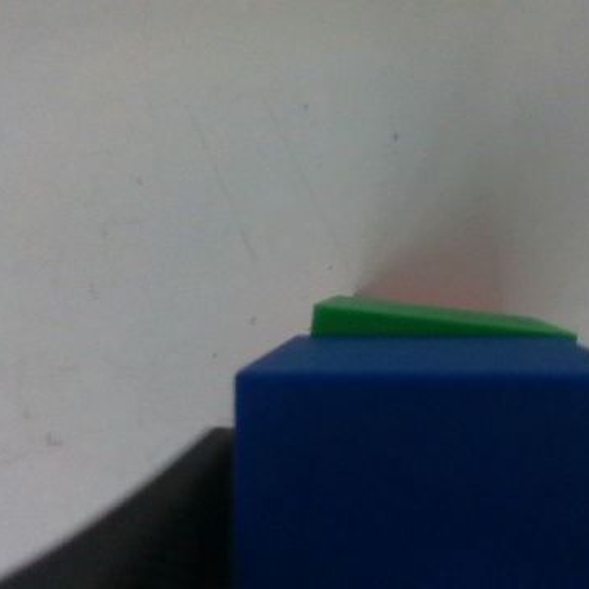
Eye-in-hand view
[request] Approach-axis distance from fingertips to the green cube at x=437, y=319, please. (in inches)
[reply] Approx. 3.9 in.
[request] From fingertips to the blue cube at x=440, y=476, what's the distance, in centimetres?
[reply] Approx. 1.5 cm.
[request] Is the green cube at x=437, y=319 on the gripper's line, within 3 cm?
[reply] Yep.
